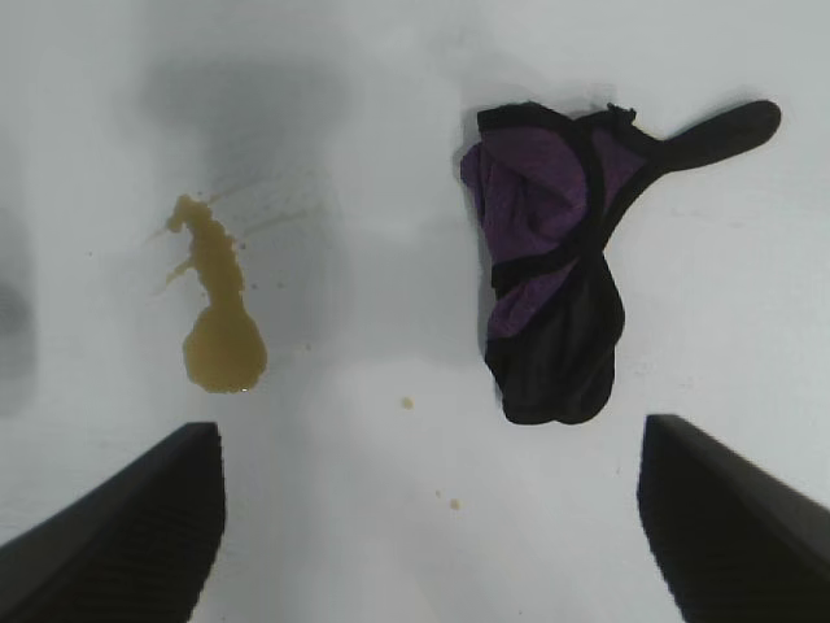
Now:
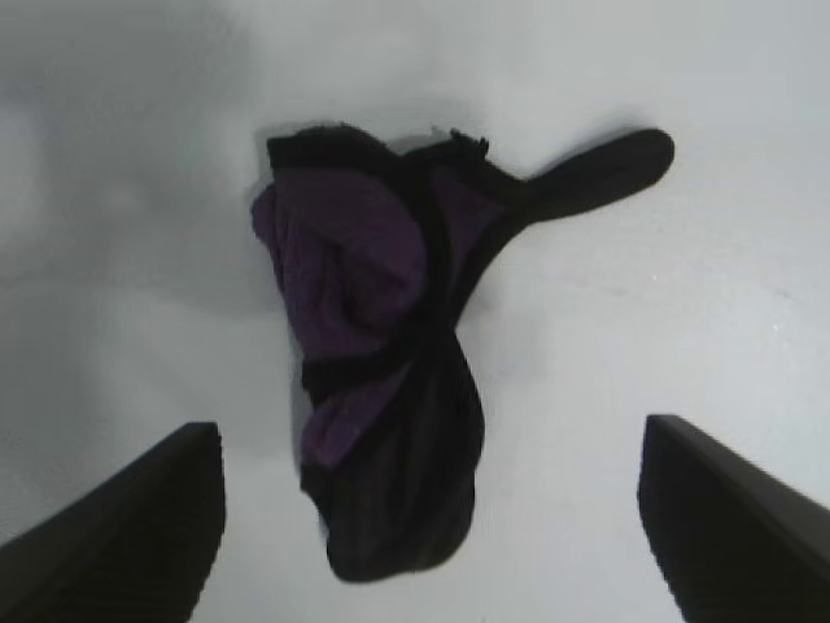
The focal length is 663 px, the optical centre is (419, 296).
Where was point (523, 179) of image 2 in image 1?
[661, 140]
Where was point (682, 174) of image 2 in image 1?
[787, 136]
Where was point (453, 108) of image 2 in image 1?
[605, 90]
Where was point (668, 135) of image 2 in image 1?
[776, 105]
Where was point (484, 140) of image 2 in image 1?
[632, 110]
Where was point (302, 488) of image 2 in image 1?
[486, 359]
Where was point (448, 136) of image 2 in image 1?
[604, 108]
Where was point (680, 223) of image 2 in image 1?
[784, 173]
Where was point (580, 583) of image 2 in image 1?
hidden
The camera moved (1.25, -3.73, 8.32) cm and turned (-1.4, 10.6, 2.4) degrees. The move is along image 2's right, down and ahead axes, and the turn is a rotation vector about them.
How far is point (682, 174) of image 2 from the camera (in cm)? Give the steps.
In image 1: (787, 136)
Lens distortion: small
Without the rotation = (787, 136) rotated by (1.4, -10.6, -2.4) degrees = (635, 120)
Disparity in y = 120 - 174 = -54 px
Pixels from centre = 120 - 296 = -176 px
Depth = (focal length × move down - pixels from centre × move ahead) / disparity = (663 × (-3.73) - (-176) × 8.32) / (-54) = (-2472.99 - (-1464.32)) / (-54) = -1008.67 / (-54) = 18.7 cm
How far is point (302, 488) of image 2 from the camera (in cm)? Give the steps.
In image 1: (486, 359)
Lens distortion: small
Without the rotation = (486, 359) rotated by (1.4, -10.6, -2.4) degrees = (365, 342)
Disparity in y = 342 - 488 = -146 px
Pixels from centre = 342 - 296 = 46 px
Depth = (focal length × move down - pixels from centre × move ahead) / disparity = (663 × (-3.73) - 46 × 8.32) / (-146) = (-2472.99 - 382.72) / (-146) = -2855.71 / (-146) = 19.6 cm
